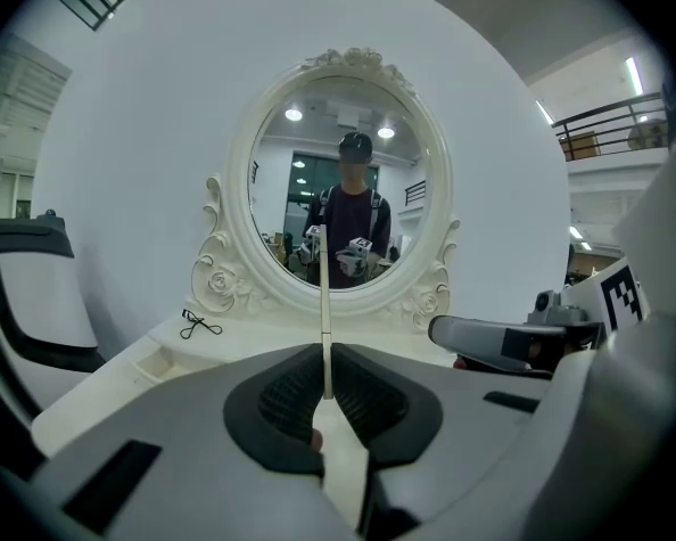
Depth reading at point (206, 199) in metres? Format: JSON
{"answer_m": 0.305}
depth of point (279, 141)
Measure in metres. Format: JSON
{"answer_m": 0.343}
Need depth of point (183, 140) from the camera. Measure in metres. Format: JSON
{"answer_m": 0.265}
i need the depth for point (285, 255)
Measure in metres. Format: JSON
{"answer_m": 0.394}
